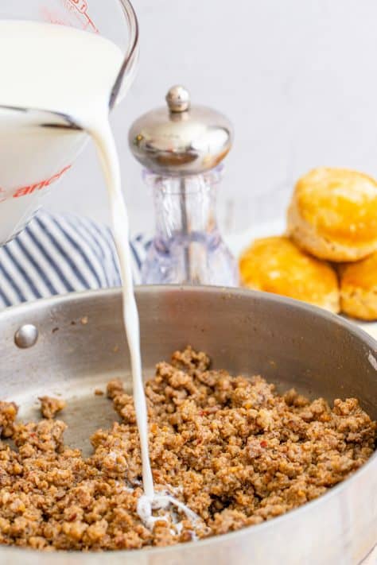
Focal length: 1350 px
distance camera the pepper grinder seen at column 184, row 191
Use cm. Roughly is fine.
81 cm

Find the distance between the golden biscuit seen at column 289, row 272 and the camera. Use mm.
819 mm

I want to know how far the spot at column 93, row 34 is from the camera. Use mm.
645 mm

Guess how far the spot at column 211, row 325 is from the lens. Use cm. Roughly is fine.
75 cm

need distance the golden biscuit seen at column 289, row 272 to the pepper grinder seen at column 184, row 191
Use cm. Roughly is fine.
8 cm

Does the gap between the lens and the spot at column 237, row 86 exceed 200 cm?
no

